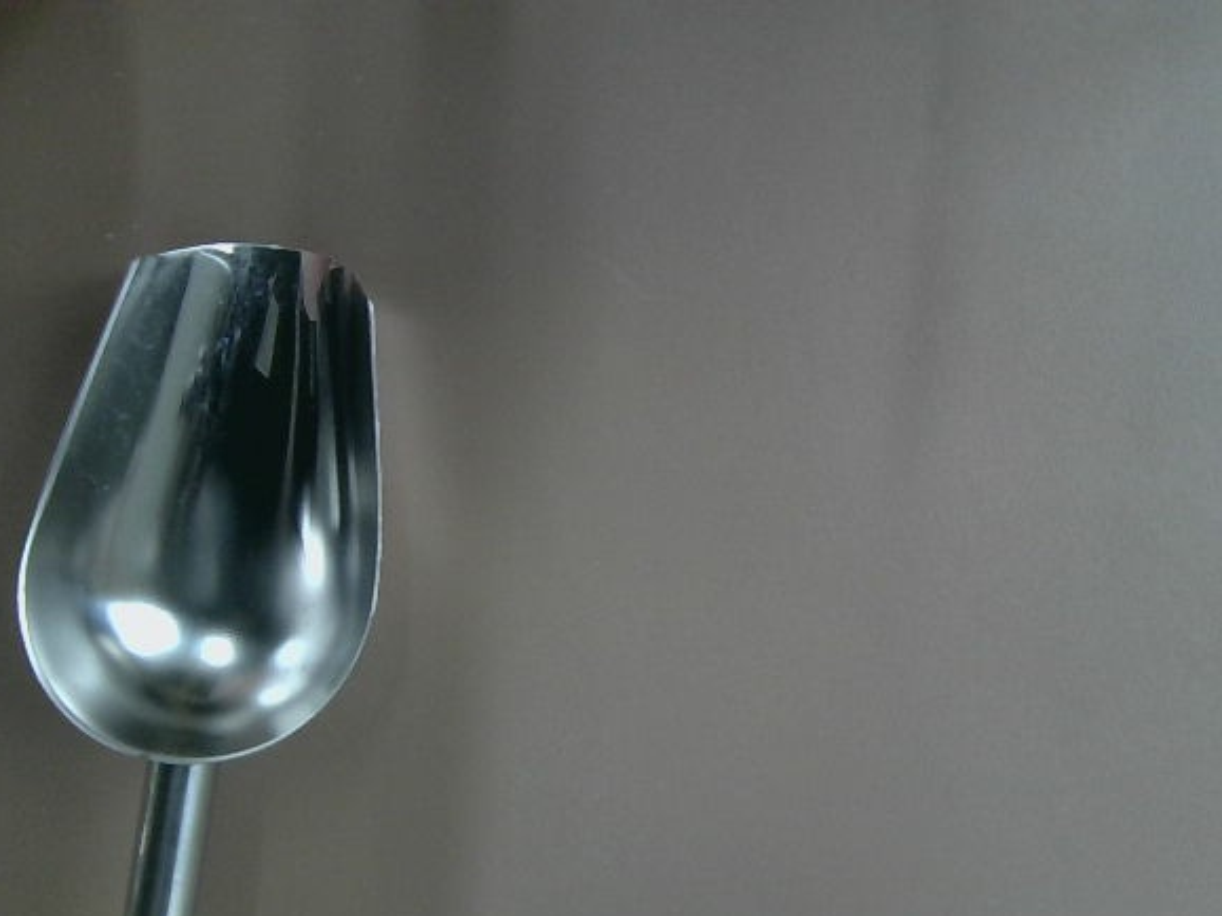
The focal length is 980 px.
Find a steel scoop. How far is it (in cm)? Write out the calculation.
Position in the image: (197, 589)
Edge pixels: (21, 573), (346, 673)
Apparent size = sqrt((346 - 21)^2 + (673 - 573)^2) = 340 px
Real size: about 9.4 cm
Distance = focal length * real size / apparent size = 980 * 9.4 / 340 = 27.1 cm
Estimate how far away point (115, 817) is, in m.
0.323
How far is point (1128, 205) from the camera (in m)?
0.300
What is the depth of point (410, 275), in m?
0.300
